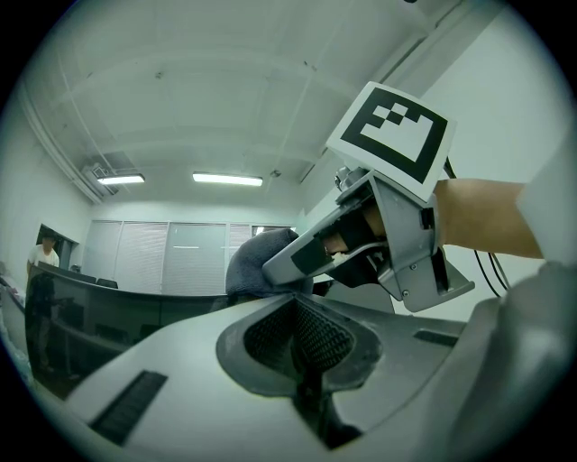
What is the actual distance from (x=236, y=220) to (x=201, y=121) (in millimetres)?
1932

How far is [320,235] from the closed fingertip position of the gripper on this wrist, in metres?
0.049

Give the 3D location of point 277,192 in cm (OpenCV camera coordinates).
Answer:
(-33.3, -85.7, 324.0)

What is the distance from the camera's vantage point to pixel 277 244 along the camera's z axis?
0.474 feet

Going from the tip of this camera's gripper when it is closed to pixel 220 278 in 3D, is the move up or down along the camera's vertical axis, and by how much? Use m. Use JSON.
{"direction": "down", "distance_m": 0.840}

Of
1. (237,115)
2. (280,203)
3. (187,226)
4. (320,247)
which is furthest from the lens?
(280,203)

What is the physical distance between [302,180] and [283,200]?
84.7 cm

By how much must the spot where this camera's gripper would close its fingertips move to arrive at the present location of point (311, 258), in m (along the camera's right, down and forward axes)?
(0.010, -0.027, 0.005)

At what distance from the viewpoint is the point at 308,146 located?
255.4 cm

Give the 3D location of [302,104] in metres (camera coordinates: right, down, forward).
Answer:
(0.181, -1.939, 1.694)

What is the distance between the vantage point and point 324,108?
69.77 inches

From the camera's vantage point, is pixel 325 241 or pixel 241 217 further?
pixel 241 217

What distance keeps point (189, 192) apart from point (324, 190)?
2847mm

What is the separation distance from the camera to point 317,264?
0.115 m

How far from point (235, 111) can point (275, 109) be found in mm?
628

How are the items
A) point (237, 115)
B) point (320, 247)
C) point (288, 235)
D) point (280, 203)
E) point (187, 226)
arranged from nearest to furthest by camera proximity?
point (320, 247) < point (288, 235) < point (237, 115) < point (187, 226) < point (280, 203)

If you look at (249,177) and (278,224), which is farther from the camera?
(278,224)

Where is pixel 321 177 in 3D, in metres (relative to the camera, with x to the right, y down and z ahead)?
(0.656, -1.088, 2.790)

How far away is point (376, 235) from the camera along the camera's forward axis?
104mm

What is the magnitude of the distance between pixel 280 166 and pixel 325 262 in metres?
3.282

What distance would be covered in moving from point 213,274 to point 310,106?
326.2cm

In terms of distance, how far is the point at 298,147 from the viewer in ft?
8.367

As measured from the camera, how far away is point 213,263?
220.8 cm

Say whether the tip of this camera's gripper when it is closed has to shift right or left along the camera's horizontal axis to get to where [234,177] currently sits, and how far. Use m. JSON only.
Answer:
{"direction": "left", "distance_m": 0.914}

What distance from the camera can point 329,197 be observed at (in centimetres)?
221.8

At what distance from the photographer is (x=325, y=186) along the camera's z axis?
263.6 cm

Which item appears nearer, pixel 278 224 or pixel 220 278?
pixel 220 278
